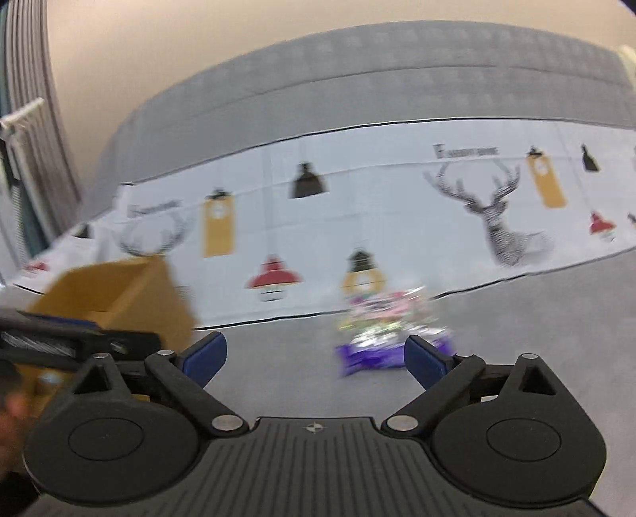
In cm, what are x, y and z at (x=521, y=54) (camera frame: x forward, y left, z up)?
(42.8, -46.8, 48.9)

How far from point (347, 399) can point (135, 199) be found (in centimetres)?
57.3

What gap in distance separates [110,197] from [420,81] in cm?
76.4

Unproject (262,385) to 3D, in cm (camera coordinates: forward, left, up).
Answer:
(31.7, 6.3, -13.4)

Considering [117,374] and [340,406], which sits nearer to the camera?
[117,374]

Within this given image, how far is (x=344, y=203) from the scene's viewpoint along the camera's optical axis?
1.534ft

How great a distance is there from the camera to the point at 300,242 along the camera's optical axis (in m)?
0.46

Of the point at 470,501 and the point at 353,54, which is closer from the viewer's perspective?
the point at 470,501

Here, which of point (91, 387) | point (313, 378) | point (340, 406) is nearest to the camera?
point (91, 387)

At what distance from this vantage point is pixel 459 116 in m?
0.47

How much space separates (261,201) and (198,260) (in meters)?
0.15

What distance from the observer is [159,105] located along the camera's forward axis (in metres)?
0.59

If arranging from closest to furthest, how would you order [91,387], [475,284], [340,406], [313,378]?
[91,387] < [340,406] < [313,378] < [475,284]

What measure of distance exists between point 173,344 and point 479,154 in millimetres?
590

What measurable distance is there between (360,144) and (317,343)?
0.34 metres

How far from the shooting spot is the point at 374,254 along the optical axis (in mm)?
436

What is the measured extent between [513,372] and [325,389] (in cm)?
25.0

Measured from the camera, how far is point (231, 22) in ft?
1.92

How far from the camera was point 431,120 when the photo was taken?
18.76 inches

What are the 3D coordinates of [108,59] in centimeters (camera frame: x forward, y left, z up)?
(64.4, 72.7, 72.5)

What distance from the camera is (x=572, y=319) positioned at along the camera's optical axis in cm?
26.8

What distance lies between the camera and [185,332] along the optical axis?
403mm

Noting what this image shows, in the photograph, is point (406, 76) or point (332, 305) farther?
point (406, 76)
